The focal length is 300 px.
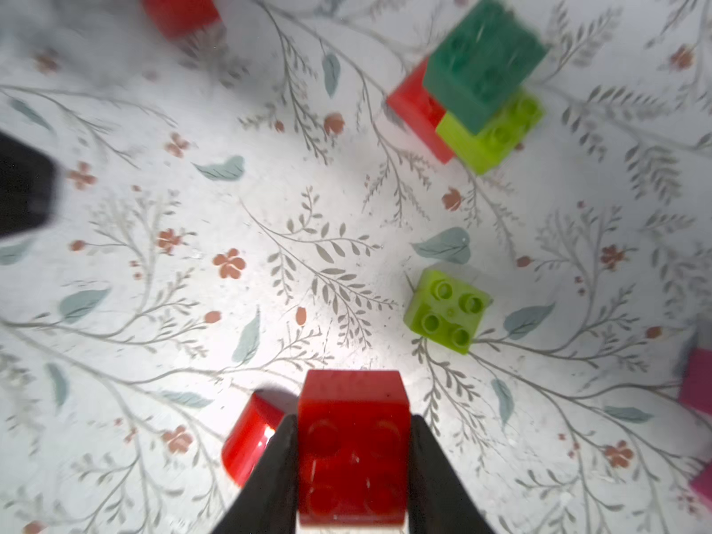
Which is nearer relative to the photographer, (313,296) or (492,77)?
(492,77)

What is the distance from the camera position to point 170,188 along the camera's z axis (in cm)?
16.4

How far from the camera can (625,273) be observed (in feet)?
0.565

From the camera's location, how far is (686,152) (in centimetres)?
17.2

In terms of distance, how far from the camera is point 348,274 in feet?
0.550

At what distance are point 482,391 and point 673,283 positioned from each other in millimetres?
126

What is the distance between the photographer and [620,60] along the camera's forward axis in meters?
0.170

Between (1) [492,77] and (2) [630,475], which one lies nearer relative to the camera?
(1) [492,77]

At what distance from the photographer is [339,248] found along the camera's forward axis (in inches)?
6.58

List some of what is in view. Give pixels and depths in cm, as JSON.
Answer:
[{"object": "loose lime green brick", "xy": [446, 314], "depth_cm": 15.0}, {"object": "red lego brick", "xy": [351, 443], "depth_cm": 8.5}]

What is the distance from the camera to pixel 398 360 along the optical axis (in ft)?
0.555

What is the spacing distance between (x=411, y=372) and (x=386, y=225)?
0.078 meters

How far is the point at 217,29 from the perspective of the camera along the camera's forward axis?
0.536 ft

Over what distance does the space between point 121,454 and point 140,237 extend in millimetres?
111

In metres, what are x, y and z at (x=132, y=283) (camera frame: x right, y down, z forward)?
(-0.122, 0.008, 0.164)

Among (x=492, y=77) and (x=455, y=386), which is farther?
(x=455, y=386)

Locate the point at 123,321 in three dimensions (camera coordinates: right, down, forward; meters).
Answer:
(-0.127, 0.028, 0.164)

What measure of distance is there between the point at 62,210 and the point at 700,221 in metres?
0.360
